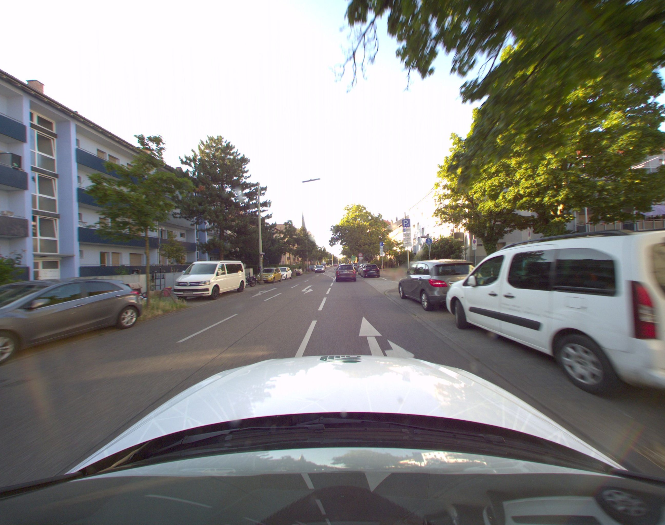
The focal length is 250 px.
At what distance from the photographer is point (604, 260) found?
104 inches

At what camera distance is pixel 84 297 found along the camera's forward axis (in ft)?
20.1

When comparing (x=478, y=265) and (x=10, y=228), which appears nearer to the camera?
(x=478, y=265)

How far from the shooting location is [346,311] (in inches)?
316

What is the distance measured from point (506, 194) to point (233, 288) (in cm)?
1673

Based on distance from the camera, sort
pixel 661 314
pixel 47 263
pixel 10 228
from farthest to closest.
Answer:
pixel 47 263 > pixel 10 228 > pixel 661 314

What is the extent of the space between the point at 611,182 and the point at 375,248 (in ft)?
83.0

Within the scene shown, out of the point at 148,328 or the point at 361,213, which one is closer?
the point at 148,328

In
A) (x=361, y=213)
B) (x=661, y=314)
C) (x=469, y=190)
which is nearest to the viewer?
(x=661, y=314)

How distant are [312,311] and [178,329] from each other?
3.79 meters

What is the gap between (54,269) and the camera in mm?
17206

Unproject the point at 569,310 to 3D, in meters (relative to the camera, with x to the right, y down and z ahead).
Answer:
(2.78, 0.59, 2.98)

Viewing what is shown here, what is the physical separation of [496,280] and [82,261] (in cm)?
2610

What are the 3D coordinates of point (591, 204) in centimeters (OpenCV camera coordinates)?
(1259, -278, 1232)

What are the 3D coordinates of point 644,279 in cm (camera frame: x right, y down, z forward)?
(300, 18, 243)

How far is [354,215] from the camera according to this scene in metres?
42.6

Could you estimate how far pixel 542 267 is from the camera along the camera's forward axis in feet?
11.0

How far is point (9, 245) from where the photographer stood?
14552 mm

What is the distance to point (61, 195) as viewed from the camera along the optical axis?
17231 millimetres

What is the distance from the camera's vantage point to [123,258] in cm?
2211

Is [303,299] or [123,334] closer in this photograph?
[123,334]

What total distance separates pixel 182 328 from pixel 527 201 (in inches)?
653

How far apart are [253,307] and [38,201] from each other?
1824cm
